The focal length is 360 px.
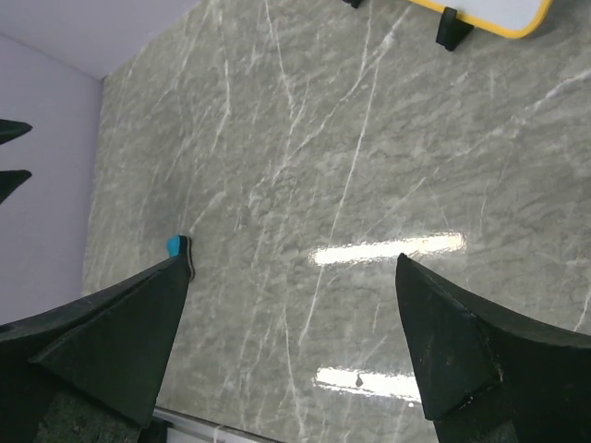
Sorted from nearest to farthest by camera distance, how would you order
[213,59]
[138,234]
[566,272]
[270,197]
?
[566,272] → [270,197] → [213,59] → [138,234]

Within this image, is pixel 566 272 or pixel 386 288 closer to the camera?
pixel 566 272

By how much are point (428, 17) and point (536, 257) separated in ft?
0.855

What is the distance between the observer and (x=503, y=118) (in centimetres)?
31.3

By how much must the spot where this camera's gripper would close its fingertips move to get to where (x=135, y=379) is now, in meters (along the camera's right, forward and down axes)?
(-0.043, -0.045, 0.028)

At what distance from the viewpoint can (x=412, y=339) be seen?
126 mm

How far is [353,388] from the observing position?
35.7 centimetres

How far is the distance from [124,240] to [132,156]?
0.562 feet

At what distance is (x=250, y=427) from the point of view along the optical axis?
430 mm

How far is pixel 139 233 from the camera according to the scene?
0.660m

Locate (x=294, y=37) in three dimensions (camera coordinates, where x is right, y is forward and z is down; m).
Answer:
(-0.012, 0.492, -0.249)

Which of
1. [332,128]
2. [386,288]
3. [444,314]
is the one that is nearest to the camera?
[444,314]

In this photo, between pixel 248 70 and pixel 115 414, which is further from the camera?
pixel 248 70

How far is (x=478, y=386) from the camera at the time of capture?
3.07 inches

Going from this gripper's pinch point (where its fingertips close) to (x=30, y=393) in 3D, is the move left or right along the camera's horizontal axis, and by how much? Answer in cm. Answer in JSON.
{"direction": "left", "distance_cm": 4.4}

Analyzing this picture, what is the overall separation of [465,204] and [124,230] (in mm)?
623

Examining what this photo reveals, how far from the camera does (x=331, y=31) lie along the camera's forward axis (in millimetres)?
452

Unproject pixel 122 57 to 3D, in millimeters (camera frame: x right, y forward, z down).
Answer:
(-415, 826, -373)

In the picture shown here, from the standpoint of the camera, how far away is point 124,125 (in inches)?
30.59

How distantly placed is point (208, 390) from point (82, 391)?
456mm

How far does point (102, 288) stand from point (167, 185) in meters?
0.270

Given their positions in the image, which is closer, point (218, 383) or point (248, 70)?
point (218, 383)

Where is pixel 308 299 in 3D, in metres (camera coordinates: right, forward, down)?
(0.007, 0.407, 0.090)

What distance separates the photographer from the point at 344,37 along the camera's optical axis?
438 millimetres

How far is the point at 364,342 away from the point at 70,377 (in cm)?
31.6

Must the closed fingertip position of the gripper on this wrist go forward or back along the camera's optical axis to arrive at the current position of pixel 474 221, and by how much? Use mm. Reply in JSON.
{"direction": "forward", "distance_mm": 165}

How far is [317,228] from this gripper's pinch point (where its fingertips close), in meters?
0.268
